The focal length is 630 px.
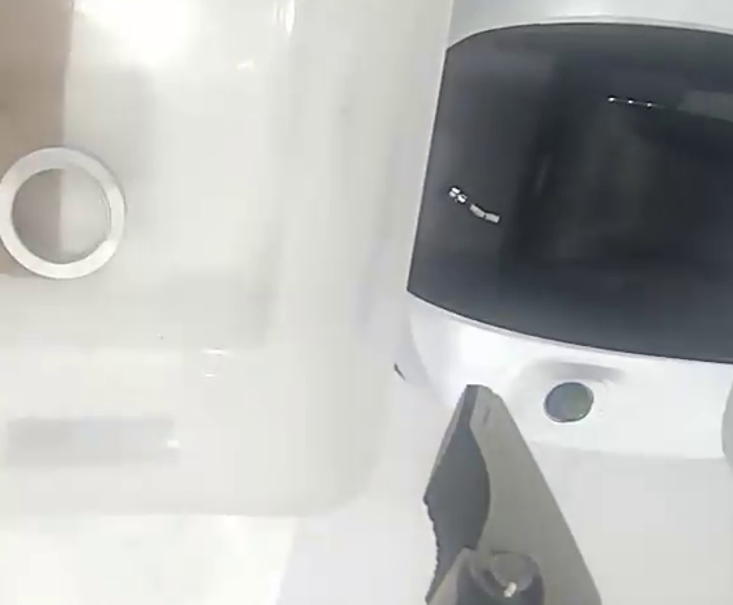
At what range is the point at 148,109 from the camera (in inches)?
9.01

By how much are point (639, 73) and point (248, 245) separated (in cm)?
59.7

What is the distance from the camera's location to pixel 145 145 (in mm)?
233

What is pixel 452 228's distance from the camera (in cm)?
76.4

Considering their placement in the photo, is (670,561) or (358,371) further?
(670,561)

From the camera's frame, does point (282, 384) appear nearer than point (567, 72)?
Yes

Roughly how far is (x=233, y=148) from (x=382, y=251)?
0.07 meters

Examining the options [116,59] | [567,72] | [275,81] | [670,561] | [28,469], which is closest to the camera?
[28,469]

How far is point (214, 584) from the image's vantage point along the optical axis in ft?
1.00

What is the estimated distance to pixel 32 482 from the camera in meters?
0.18

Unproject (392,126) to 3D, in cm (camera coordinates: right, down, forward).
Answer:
(0.9, -6.7, 25.9)

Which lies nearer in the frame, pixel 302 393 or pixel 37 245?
pixel 37 245

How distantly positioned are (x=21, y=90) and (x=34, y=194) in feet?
0.12

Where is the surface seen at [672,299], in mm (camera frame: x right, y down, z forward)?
(312, 1, 782)

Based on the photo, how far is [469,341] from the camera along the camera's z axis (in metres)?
0.74

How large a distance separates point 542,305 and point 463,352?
0.10 meters

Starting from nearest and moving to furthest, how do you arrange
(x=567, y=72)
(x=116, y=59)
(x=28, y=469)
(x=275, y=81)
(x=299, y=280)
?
1. (x=28, y=469)
2. (x=116, y=59)
3. (x=275, y=81)
4. (x=299, y=280)
5. (x=567, y=72)

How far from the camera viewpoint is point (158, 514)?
0.28 meters

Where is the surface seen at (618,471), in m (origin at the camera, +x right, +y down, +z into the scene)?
(0.401, 0.278, 1.158)

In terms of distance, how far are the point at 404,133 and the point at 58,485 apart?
0.601 ft

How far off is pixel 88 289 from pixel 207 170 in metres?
0.07

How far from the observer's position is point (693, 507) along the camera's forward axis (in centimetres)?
122.3

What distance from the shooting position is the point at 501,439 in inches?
4.47
